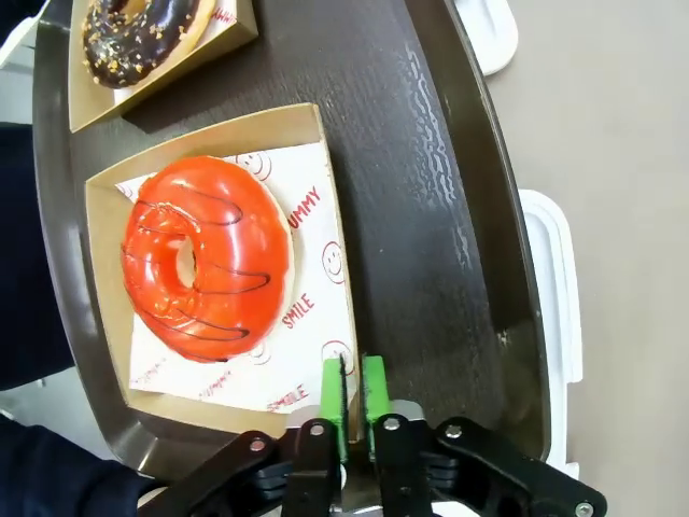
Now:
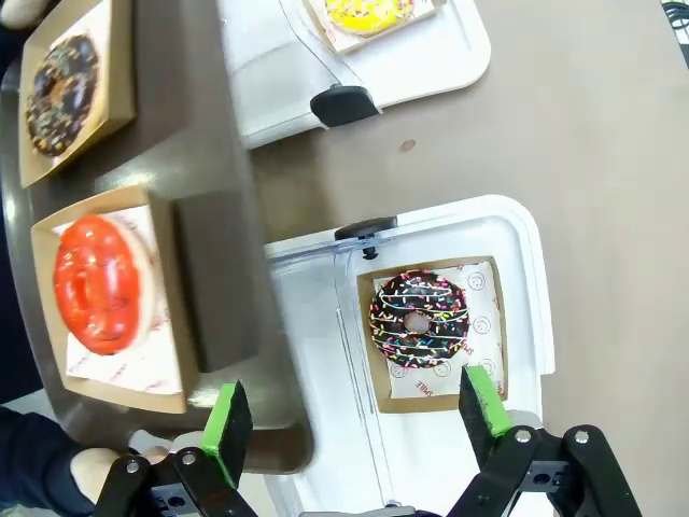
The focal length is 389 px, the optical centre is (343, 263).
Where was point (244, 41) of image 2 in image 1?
hidden
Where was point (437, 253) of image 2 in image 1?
hidden
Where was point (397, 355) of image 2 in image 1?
hidden
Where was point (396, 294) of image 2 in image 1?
hidden
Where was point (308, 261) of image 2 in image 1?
hidden
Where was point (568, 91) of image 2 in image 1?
[600, 81]
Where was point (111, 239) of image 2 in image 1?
moved
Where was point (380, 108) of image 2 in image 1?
hidden
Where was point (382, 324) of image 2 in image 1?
hidden
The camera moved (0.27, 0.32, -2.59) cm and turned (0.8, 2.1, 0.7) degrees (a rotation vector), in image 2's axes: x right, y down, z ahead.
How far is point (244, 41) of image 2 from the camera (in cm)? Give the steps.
In image 1: hidden, so can't triangulate
Depth: about 39.7 cm
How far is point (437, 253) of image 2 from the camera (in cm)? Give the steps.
In image 1: hidden, so can't triangulate
Depth: about 35.7 cm
